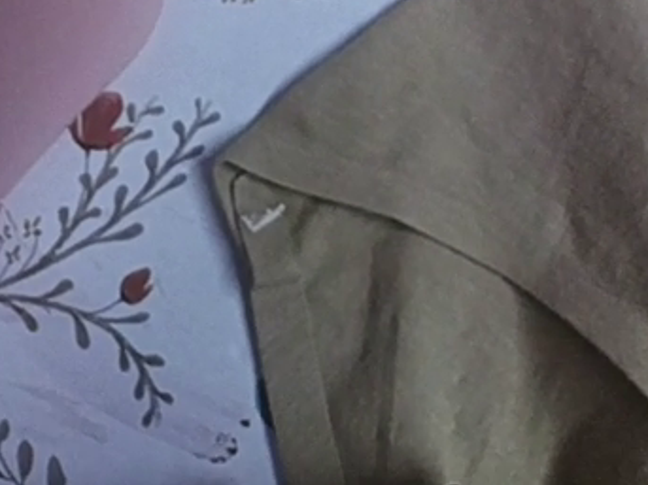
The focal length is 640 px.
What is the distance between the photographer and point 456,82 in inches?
4.44

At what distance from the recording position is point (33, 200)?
0.11 metres

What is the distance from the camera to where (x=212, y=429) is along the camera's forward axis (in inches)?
4.03

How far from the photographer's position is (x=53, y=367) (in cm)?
10.2

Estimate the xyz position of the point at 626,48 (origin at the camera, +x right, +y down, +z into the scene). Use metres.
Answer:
(0.055, -0.035, 0.105)

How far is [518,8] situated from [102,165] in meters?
0.08

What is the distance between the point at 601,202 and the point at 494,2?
0.04m

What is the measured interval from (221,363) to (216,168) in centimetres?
3.3

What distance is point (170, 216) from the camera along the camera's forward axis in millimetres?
107

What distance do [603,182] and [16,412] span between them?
0.11 metres

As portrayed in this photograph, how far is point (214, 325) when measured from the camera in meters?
0.10

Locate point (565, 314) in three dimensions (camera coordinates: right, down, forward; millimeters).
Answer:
(41, 13, 105)

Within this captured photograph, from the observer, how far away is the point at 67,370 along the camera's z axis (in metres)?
0.10

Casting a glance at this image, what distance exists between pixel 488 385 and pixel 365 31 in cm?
6.8

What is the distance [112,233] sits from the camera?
10.6 centimetres

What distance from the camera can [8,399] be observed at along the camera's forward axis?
10.0 cm

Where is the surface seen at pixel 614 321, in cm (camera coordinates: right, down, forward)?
(5.0, 1.4, 10.2)

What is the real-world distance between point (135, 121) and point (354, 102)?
0.128 feet
